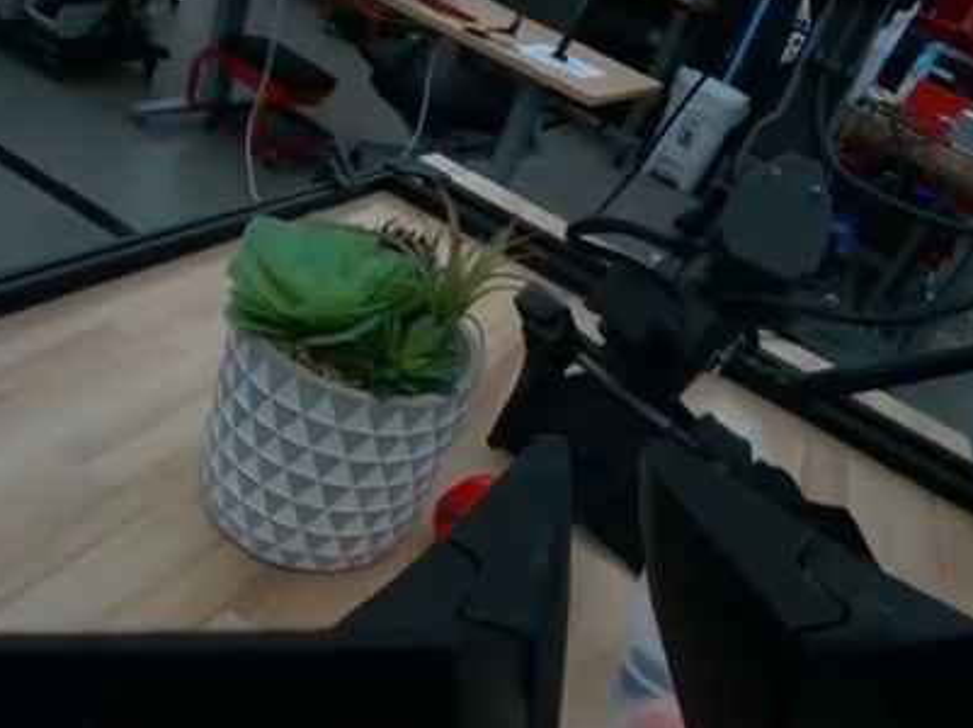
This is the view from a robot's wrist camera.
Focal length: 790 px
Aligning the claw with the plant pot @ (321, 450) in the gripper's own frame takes 11.5 centimeters left and 12.2 centimeters down.
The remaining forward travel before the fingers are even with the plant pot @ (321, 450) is 24.5 centimeters.
